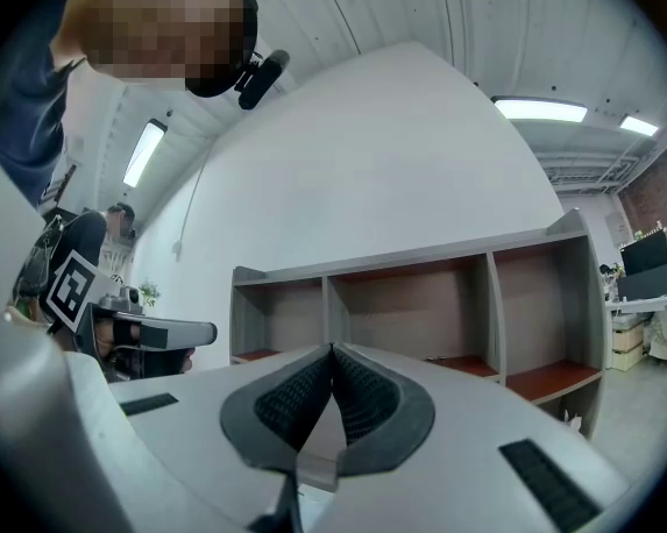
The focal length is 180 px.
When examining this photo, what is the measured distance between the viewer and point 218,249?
79.6 cm

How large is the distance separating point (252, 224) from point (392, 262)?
0.637 meters

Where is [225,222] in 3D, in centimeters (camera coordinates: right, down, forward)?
(-56.5, -22.3, 81.9)

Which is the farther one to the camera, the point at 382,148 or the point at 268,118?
the point at 268,118

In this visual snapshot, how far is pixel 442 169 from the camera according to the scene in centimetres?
42.1

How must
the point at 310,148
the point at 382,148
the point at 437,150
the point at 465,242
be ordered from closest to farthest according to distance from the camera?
the point at 465,242
the point at 437,150
the point at 382,148
the point at 310,148

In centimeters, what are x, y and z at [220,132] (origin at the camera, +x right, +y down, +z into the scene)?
(-116.2, -135.5, 133.5)

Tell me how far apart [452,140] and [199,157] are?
221.7 centimetres

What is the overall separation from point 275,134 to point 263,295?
0.891m

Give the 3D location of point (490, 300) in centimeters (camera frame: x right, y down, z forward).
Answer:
(27.1, 6.2, 24.1)

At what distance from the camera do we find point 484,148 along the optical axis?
0.371 m

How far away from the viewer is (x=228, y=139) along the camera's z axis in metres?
1.165

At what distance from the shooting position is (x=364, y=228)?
1.605 feet

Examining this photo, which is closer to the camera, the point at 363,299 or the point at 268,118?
the point at 363,299

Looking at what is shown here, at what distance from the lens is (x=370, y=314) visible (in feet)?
1.430

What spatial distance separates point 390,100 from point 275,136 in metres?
0.635

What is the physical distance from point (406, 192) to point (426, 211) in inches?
3.22

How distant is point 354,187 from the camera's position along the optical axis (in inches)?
20.93

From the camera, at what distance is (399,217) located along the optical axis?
45.2 centimetres

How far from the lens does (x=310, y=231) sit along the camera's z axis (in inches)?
22.44

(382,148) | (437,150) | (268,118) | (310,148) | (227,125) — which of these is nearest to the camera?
(437,150)

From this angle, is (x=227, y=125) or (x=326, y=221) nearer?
(x=326, y=221)

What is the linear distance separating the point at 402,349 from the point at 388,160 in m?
0.559
